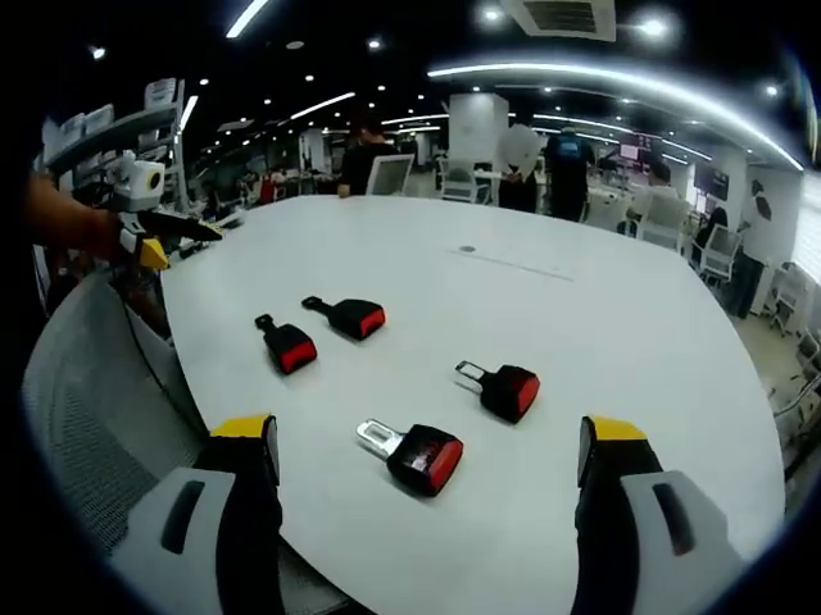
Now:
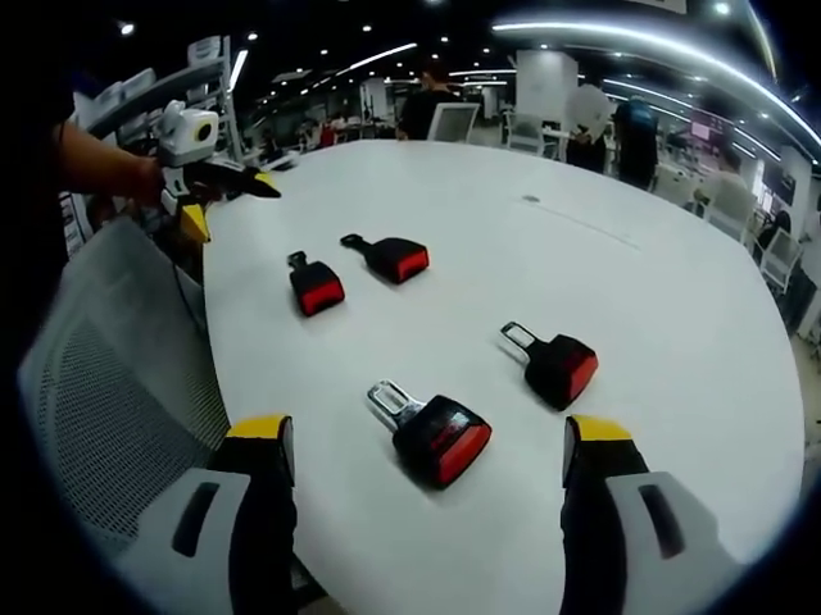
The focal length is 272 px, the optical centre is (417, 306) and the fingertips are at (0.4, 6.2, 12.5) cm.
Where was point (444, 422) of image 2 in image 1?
[426, 442]
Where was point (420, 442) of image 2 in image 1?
[409, 462]
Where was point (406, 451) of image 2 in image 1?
[398, 472]
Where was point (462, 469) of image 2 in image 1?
[446, 479]
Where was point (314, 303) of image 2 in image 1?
[292, 362]
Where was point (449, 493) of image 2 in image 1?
[439, 500]
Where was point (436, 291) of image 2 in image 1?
[395, 343]
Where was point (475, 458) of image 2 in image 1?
[454, 469]
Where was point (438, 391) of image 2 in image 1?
[414, 422]
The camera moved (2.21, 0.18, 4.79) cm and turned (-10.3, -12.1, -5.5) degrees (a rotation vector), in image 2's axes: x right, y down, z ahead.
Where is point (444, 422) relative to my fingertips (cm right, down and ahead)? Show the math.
In image 1: (426, 442)
Lens distortion: too large to triangulate
Estimated depth ≈ 15.3 cm
Right of the camera ≈ 1.6 cm
Down from the camera ≈ 7.0 cm
From the fingertips = (right, down, depth) − fingertips = (1.6, 7.0, 15.3) − (0.4, 6.2, 12.5) = (1.2, 0.8, 2.8) cm
Between the fingers? no
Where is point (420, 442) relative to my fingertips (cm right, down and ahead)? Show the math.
In image 1: (409, 462)
Lens distortion: too large to triangulate
Estimated depth ≈ 14.6 cm
Right of the camera ≈ 0.1 cm
Down from the camera ≈ 8.1 cm
From the fingertips = (right, down, depth) − fingertips = (0.1, 8.1, 14.6) − (0.4, 6.2, 12.5) = (-0.3, 1.9, 2.1) cm
Between the fingers? no
